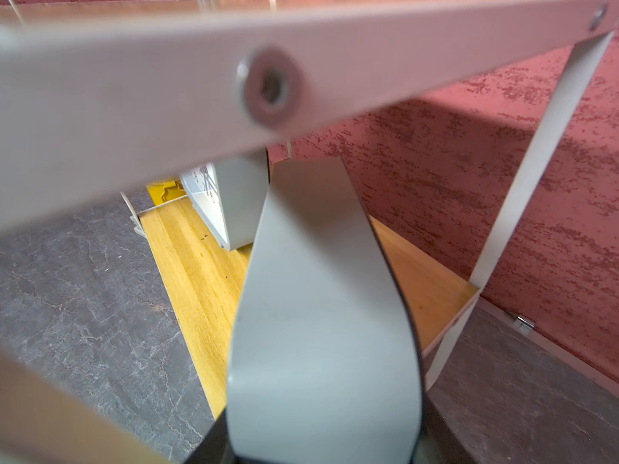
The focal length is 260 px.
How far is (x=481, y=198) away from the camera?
0.338 m

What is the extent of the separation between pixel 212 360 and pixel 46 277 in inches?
18.81

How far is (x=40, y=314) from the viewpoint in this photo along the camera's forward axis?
1.376 feet

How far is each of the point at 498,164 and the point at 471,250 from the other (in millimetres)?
132

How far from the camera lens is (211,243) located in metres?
0.265

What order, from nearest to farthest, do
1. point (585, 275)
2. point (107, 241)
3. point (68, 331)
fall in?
1. point (585, 275)
2. point (68, 331)
3. point (107, 241)

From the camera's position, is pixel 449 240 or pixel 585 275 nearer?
pixel 585 275

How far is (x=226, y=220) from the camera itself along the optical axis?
22.2cm

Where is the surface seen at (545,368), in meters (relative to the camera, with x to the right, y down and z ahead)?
(0.291, 0.157, 0.302)

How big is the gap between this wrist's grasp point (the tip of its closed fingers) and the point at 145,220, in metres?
0.283

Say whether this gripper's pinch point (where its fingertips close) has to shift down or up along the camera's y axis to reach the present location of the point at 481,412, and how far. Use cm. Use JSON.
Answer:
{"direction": "down", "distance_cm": 13.7}

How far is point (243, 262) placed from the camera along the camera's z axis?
24.4cm

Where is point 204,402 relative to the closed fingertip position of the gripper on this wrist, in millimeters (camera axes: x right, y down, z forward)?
(-128, 134, 218)

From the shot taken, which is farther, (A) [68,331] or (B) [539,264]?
(A) [68,331]

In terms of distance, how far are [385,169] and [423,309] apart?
0.302 meters

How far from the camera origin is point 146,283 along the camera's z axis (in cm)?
45.0

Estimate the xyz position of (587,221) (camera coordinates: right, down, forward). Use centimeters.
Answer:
(30.1, -1.0, 25.9)

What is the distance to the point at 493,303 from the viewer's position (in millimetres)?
393

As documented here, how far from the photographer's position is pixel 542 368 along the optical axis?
0.990ft

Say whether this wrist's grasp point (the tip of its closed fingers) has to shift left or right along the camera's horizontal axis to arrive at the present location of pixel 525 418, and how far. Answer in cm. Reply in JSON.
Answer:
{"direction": "right", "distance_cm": 22.8}

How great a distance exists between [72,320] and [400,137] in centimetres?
55.1

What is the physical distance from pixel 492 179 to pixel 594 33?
0.254 m

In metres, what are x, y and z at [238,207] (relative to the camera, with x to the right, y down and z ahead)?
(-0.058, -0.019, 0.221)

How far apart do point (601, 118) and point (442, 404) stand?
0.312 metres

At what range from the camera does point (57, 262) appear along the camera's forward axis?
19.70 inches

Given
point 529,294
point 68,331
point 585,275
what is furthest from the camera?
point 68,331

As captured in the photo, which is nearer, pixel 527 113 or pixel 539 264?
pixel 527 113
